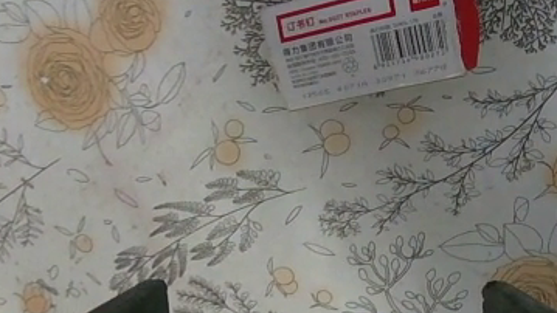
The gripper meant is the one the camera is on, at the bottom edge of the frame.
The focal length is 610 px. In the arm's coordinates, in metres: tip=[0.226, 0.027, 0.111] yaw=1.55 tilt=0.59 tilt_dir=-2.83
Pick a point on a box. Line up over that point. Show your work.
Box: at (399, 30)
Going straight down, the gripper lands at: (383, 185)
Offset right in the image ≈ 0.008 m
Offset up in the image ≈ 0.061 m
Image right, in the arm's axes = (cos(yaw), sin(yaw)) = (cos(1.55), sin(1.55)) = (0.021, 1.000)
Image up, in the arm's axes = (-sin(yaw), cos(yaw)) = (-1.000, 0.021)
Move = offset right × image right + offset up × image up = 0.008 × (0.021, 1.000) + 0.061 × (-1.000, 0.021) = (-0.061, 0.009) m
Target = tip + move = (0.226, 0.027) + (-0.061, 0.009) = (0.165, 0.036) m
Distance to move = √((-0.061)² + 0.009²) = 0.062 m
Lined up already (within 0.02 m)? 0.062 ≥ 0.02, so no
